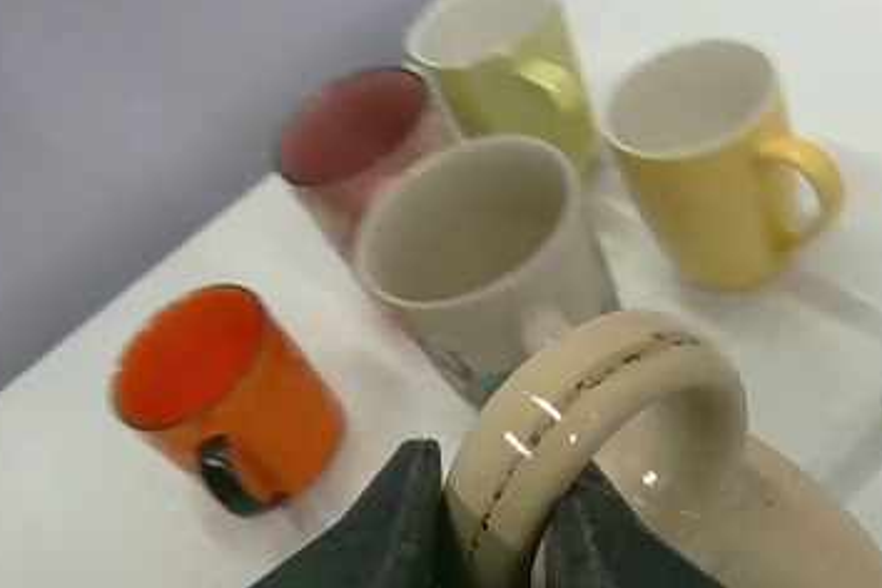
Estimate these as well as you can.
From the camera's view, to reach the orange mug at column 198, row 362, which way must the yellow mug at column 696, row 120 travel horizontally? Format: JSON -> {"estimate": "left"}
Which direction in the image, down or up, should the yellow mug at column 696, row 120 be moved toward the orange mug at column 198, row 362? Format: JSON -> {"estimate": "down"}
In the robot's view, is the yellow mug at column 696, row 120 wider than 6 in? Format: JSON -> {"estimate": false}
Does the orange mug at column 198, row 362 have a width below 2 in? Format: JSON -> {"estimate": false}
